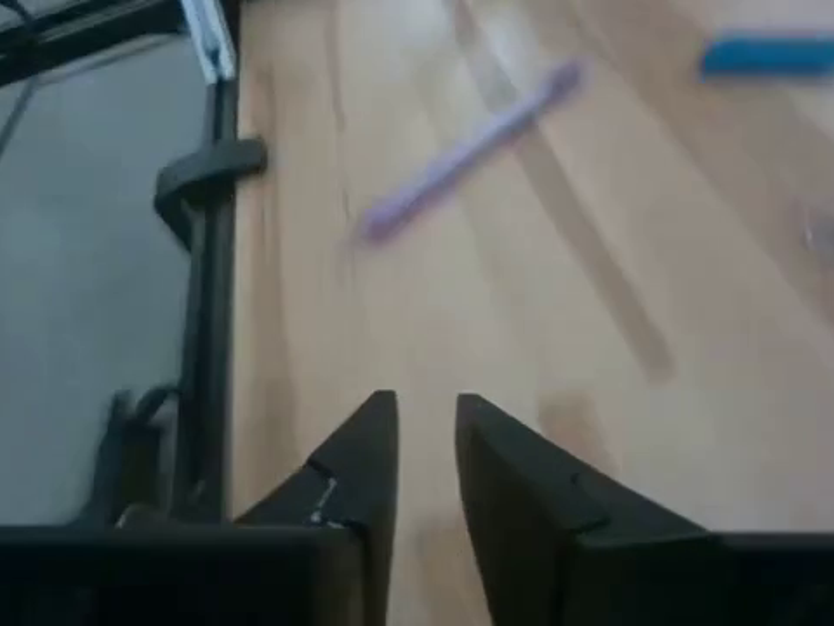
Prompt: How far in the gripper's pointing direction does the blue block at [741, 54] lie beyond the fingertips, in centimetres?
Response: Approx. 16.4 cm.

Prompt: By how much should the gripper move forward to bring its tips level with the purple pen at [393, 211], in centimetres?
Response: Approx. 13.5 cm.

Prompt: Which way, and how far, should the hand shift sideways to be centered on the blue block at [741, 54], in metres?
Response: Right 0.144 m.

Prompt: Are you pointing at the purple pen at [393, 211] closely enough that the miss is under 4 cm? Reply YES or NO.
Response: YES.

